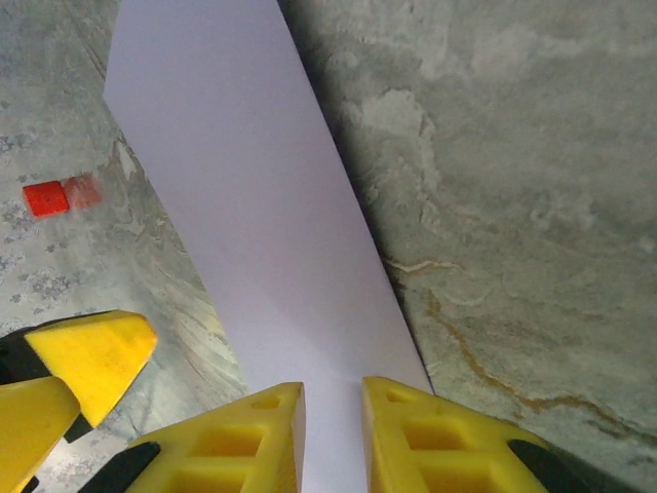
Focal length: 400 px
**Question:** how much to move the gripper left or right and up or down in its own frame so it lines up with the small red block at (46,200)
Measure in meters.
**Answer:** 0.271 meters left, 0.050 meters down

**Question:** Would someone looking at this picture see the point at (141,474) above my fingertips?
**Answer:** no

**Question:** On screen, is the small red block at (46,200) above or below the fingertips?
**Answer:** above

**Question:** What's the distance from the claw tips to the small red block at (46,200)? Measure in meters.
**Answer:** 0.403 meters

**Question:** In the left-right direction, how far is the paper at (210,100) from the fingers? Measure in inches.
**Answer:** 1.3 inches left

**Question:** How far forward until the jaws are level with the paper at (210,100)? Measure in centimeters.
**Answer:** 4.2 centimeters

